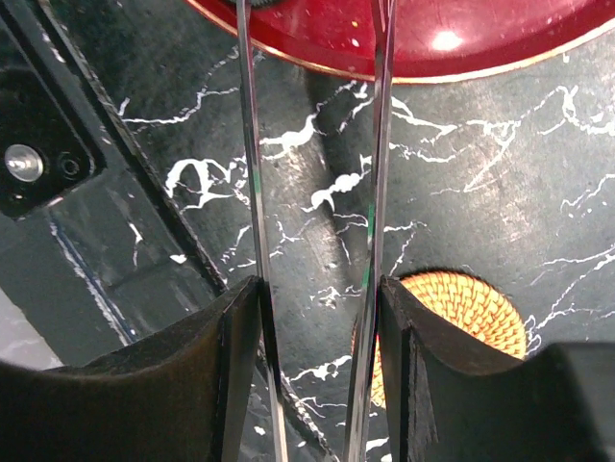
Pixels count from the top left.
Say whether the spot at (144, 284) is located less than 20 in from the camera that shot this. yes
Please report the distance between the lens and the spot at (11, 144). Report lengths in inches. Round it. About 9 in from the camera.
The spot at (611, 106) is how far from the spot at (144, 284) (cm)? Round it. Looks like 27 cm.
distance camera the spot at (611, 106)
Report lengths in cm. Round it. Somewhere near 18 cm.
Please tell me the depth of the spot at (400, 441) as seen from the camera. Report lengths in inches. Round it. I'd estimate 4 in.
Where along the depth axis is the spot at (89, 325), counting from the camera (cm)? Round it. Maybe 27 cm.
